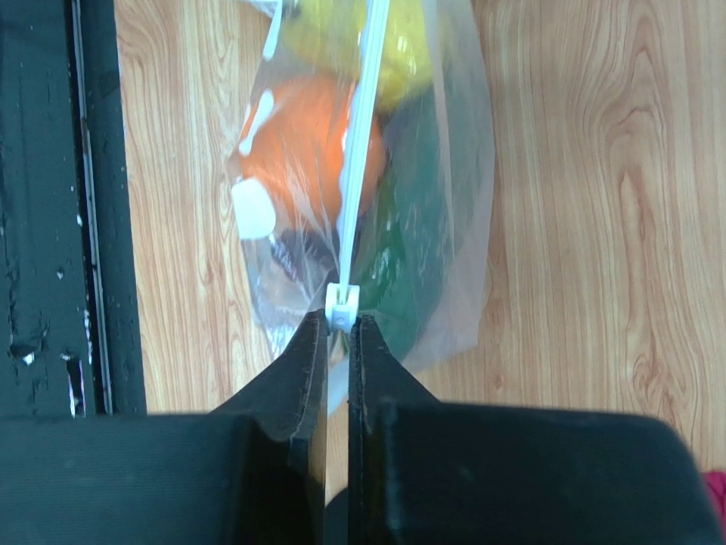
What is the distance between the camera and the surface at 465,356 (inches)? Looks like 13.8 in.
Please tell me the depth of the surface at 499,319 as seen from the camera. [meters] I'd say 0.349 m.
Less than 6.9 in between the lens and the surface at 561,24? No
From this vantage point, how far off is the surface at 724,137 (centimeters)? That's 34.0 cm.
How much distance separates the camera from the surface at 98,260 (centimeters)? It's roughly 36.4 cm from the lens.
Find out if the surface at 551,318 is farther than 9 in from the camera Yes
